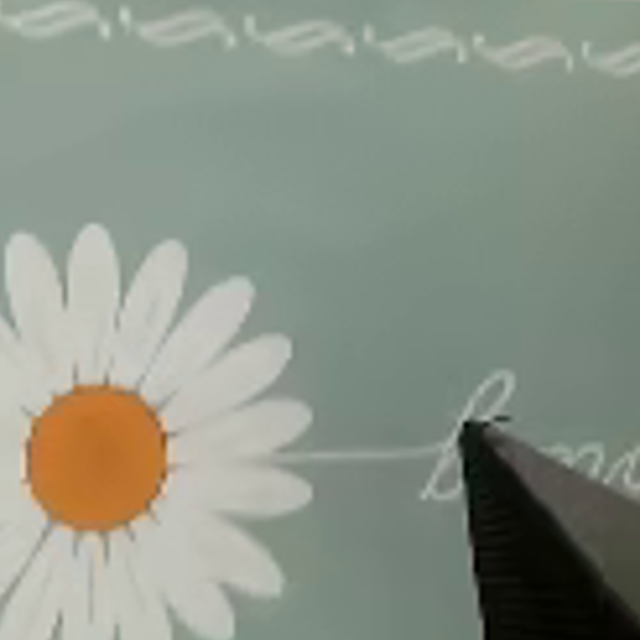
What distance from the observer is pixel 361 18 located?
1.137ft

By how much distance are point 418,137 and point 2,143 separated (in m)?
0.12

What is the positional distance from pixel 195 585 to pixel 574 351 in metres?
0.13

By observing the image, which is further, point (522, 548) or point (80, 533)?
point (80, 533)

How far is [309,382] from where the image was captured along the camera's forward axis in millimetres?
344

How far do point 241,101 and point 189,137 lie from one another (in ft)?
0.06

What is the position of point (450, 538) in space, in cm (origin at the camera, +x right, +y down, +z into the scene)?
(3.7, 6.2, 36.0)

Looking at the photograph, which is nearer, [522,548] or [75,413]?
[522,548]

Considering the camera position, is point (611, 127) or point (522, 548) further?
point (611, 127)

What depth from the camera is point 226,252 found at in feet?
1.10

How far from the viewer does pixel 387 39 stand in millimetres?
350

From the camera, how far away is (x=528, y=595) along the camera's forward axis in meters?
0.10

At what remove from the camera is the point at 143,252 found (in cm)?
32.7

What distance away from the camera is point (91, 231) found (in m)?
0.32

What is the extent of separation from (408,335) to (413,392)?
0.02 metres

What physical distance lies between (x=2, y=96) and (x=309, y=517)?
5.50 inches

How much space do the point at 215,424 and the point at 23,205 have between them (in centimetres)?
7.7

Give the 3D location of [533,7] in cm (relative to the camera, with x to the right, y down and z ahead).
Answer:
(6.2, -9.1, 36.5)

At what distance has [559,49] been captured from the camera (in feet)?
1.21

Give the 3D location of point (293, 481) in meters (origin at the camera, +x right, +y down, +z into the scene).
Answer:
(-0.007, 0.044, 0.343)

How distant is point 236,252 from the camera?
1.103 ft
